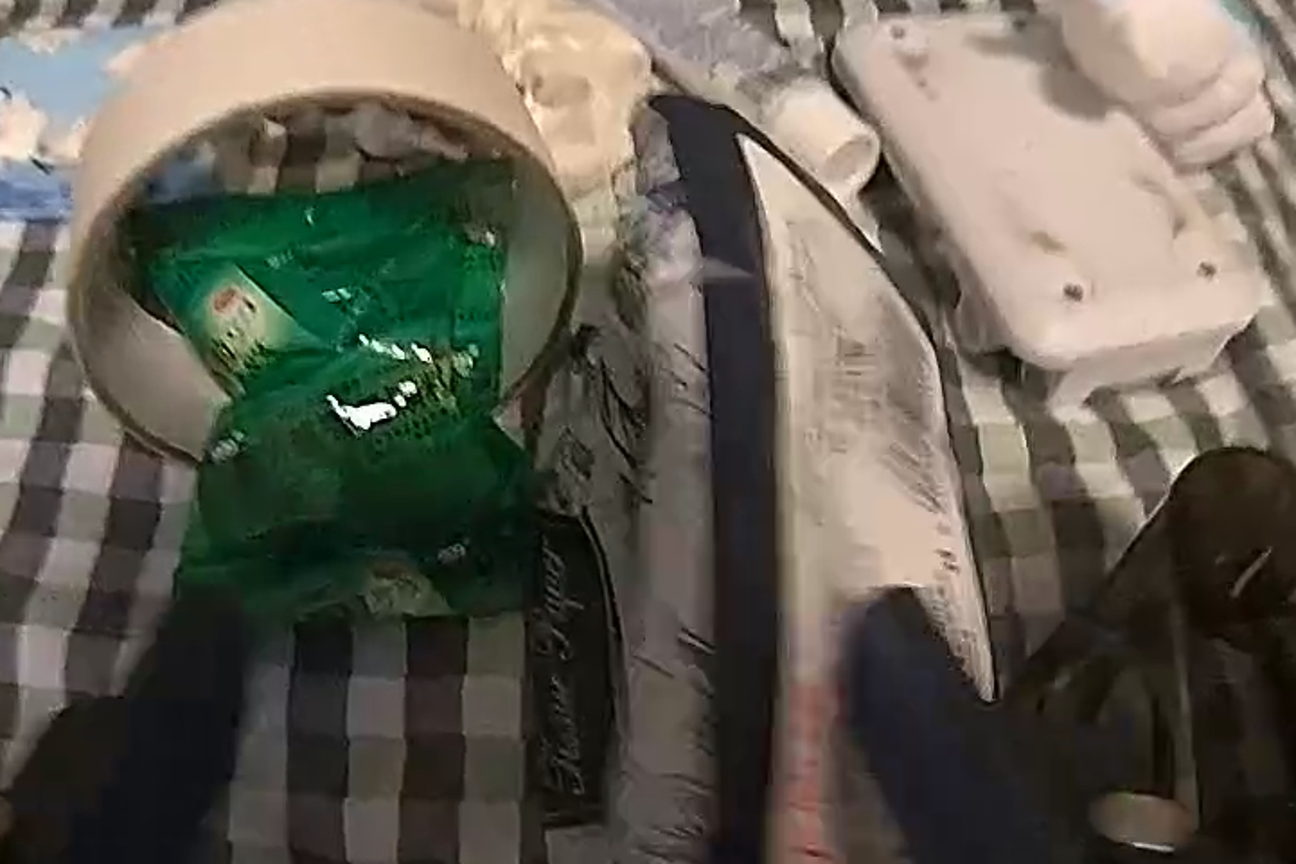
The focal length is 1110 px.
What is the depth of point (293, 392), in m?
0.163
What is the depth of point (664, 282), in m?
0.118
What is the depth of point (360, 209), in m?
0.174
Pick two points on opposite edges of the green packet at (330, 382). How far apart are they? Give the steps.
True span ≈ 6.6 cm
Edges: (320, 191), (344, 609)
Span in the image = √((344 − 320)² + (609 − 191)²) = 419 px
